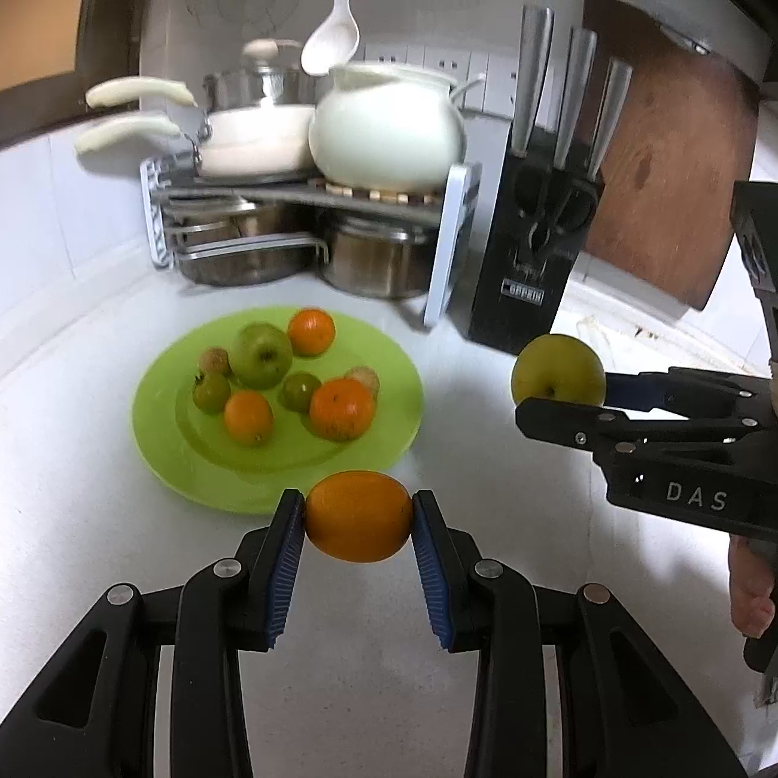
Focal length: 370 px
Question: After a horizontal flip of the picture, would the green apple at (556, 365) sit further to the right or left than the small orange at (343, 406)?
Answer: Left

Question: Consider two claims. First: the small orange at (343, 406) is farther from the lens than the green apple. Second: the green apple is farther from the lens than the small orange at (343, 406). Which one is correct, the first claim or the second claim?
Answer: The first claim

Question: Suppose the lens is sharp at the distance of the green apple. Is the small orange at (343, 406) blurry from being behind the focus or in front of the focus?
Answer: Behind the focus

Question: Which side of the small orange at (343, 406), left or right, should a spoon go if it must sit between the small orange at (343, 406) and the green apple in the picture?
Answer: Right

